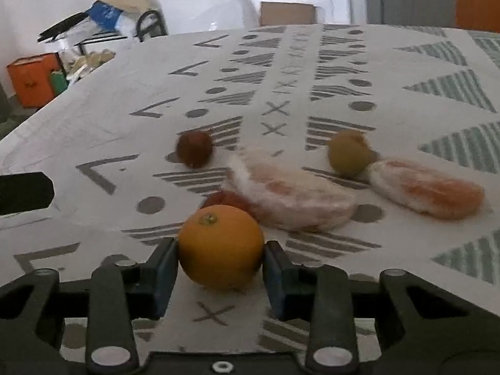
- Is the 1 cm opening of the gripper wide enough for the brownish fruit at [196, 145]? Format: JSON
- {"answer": false}
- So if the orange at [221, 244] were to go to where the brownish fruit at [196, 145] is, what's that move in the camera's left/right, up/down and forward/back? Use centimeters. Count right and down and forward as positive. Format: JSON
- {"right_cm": -1.7, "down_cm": -3.6, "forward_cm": 11.7}
